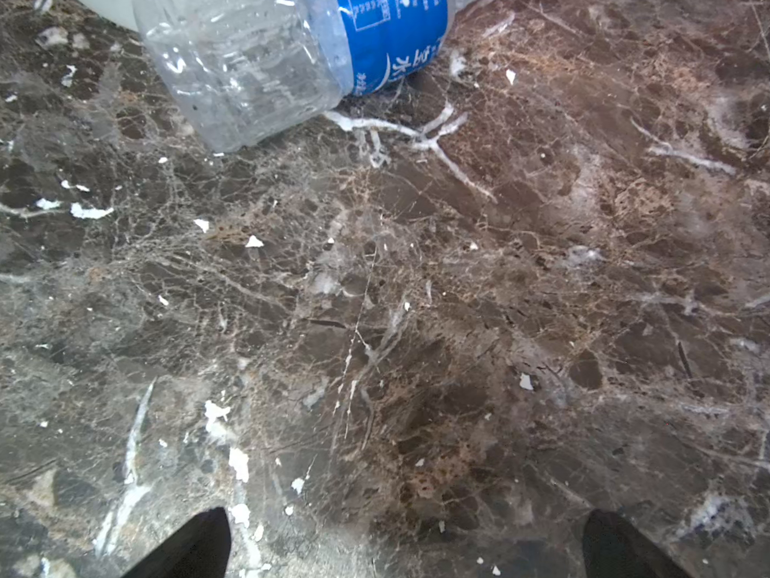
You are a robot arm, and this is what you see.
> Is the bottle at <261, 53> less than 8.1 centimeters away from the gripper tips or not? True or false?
false
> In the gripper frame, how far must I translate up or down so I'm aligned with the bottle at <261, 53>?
11.1 centimeters up
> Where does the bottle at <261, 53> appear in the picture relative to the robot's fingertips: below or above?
above
